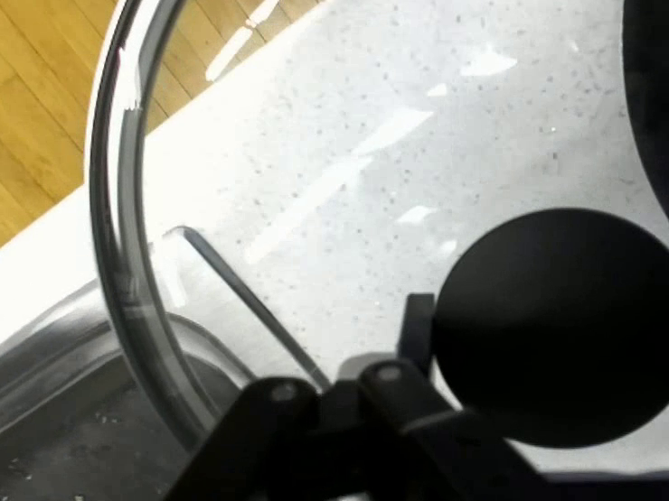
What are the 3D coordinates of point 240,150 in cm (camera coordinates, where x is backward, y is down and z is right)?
(-32.9, -4.8, -4.5)

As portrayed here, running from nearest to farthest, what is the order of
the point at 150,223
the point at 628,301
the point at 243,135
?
1. the point at 628,301
2. the point at 243,135
3. the point at 150,223

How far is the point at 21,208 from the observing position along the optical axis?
138.0cm

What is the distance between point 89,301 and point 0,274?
0.162 ft

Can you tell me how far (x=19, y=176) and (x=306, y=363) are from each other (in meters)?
1.16

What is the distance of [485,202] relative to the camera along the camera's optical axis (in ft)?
1.03

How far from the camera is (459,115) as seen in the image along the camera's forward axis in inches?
11.87

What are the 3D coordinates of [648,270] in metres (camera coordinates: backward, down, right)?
(-0.136, 0.004, 0.068)

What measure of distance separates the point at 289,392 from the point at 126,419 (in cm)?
48.4

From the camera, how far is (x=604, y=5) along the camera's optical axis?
27.3 centimetres

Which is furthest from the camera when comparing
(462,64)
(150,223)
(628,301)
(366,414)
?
(150,223)

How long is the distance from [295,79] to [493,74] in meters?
0.09

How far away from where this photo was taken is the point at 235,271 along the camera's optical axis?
35.3 centimetres

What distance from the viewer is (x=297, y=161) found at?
325mm

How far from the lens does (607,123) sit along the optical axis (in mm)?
289

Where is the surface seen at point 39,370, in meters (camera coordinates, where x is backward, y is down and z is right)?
(-0.401, 0.068, -0.165)

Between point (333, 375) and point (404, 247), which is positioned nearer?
point (404, 247)

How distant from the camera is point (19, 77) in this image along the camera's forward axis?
1284 millimetres

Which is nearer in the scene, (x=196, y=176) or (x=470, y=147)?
(x=470, y=147)

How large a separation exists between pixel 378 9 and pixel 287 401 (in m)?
0.22

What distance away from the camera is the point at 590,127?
0.29m

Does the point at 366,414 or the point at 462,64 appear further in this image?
the point at 462,64

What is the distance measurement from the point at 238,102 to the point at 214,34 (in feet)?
2.83
